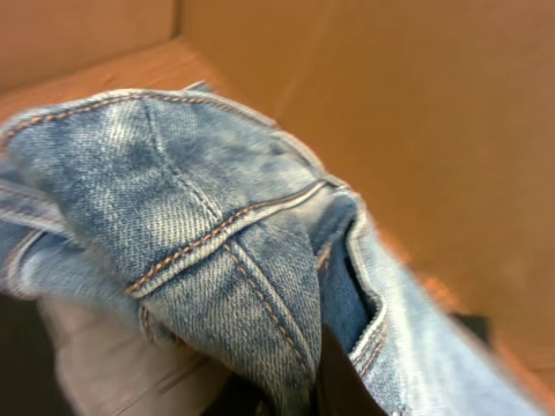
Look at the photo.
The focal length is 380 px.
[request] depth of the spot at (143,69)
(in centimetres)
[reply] It's about 40.7 centimetres away.
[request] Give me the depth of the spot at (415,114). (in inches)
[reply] The depth is 11.4 inches.
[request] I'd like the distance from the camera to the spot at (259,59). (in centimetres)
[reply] Roughly 37.4 centimetres.
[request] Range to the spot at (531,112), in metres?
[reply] The spot at (531,112) sits about 0.234 metres away.
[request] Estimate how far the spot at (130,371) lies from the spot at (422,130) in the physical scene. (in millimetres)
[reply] Somewhere around 269 millimetres.
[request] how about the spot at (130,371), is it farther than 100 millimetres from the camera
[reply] yes
